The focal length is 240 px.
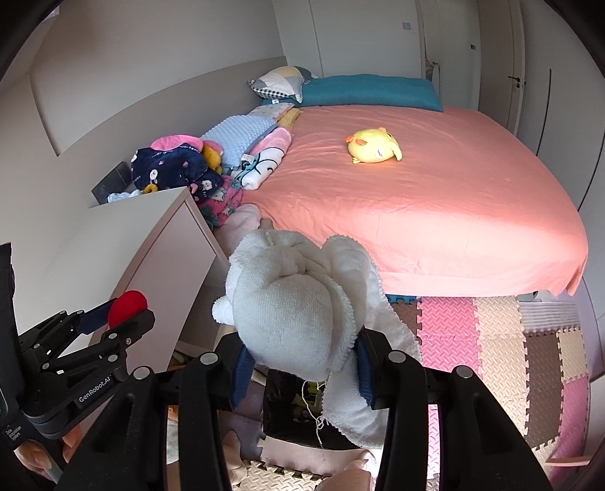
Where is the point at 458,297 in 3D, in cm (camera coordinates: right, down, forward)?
(70.6, 23.0, 87.5)

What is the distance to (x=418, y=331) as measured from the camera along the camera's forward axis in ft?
2.699

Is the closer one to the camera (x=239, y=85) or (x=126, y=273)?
(x=126, y=273)

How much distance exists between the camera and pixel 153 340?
0.305m

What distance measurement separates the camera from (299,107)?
155.9cm

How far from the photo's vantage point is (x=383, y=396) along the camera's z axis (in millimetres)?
61

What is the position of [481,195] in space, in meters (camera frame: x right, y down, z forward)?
(0.639, -0.188, 0.647)

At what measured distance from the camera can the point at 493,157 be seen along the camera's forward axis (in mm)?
813

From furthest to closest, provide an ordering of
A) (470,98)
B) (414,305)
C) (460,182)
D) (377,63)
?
(470,98) > (377,63) > (414,305) > (460,182)

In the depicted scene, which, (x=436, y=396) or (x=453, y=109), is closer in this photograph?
(x=436, y=396)

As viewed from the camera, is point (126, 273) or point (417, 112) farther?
point (417, 112)

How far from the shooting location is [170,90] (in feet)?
2.517

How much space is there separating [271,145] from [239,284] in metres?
0.969

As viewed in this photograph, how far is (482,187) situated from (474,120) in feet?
3.410

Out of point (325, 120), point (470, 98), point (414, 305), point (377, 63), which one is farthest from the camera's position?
point (470, 98)

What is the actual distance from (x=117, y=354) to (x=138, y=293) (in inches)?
2.68

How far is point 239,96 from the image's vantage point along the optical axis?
1324mm

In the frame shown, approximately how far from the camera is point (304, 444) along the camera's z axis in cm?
46.2

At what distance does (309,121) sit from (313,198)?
829 mm

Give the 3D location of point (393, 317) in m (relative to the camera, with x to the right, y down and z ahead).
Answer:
(0.049, 0.038, 0.114)

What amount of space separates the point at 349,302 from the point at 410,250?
28.54 inches

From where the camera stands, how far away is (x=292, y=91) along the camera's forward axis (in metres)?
1.458

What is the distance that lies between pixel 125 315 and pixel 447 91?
14.332 ft
